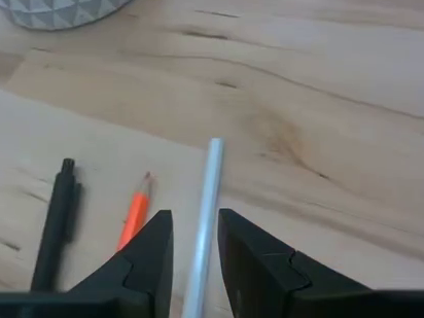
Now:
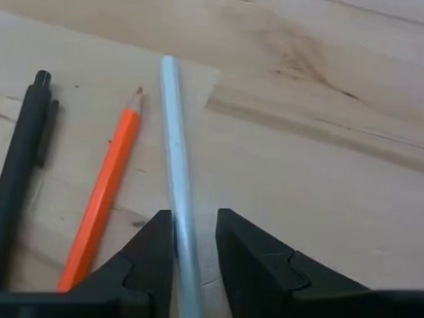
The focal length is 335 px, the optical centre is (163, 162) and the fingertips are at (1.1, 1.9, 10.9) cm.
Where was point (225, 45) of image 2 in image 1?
[218, 130]
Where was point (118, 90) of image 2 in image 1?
[131, 174]
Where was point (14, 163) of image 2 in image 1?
[50, 235]
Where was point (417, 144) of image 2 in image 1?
[378, 221]
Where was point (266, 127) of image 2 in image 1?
[252, 205]
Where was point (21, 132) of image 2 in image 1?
[52, 210]
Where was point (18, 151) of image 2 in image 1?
[51, 226]
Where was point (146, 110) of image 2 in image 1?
[153, 193]
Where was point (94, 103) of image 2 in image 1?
[110, 185]
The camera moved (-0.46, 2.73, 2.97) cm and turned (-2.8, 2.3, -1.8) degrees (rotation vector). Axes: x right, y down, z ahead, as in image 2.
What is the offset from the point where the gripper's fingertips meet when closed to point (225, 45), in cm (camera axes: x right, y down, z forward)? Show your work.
Match in image 1: (218, 130)
Lens distortion: small
With the camera's turn undone = (218, 130) rotated by (2.8, -2.3, 1.8) degrees = (206, 115)
Disparity in y = 115 − 45 = 70 px
Pixels from centre = 115 − 162 = -47 px
Depth = (focal length × move down − pixels from centre × move ahead) ÷ disparity = (335 × 2.73 − (-47) × 2.97) ÷ 70 = (914.55 − (-139.59)) ÷ 70 = 1054.14 ÷ 70 = 15.1 cm
Right of the camera = (x − centre x) × depth ÷ focal length = (225 − 163) × 15.1 ÷ 335 = 2.8 cm
Down from the camera = (y − centre y) × depth ÷ focal length = (45 − 162) × 15.1 ÷ 335 = -5.3 cm
From the fingertips = (right, down, depth) − fingertips = (2.8, -5.3, 15.1) − (1.1, 1.9, 10.9) = (1.7, -7.2, 4.2) cm
Between the fingers? no
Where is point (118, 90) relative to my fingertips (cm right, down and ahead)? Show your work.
Match in image 1: (131, 174)
Lens distortion: small
With the camera's turn undone = (131, 174) rotated by (2.8, -2.3, 1.8) degrees = (117, 156)
Disparity in y = 156 − 90 = 66 px
Pixels from centre = 156 − 162 = -6 px
Depth = (focal length × move down − pixels from centre × move ahead) ÷ disparity = (335 × 2.73 − (-6) × 2.97) ÷ 66 = (914.55 − (-17.82)) ÷ 66 = 932.37 ÷ 66 = 14.1 cm
Right of the camera = (x − centre x) × depth ÷ focal length = (118 − 163) × 14.1 ÷ 335 = -1.9 cm
Down from the camera = (y − centre y) × depth ÷ focal length = (90 − 162) × 14.1 ÷ 335 = -3.0 cm
From the fingertips = (right, down, depth) − fingertips = (-1.9, -3.0, 14.1) − (1.1, 1.9, 10.9) = (-3.0, -4.9, 3.2) cm
Between the fingers? no
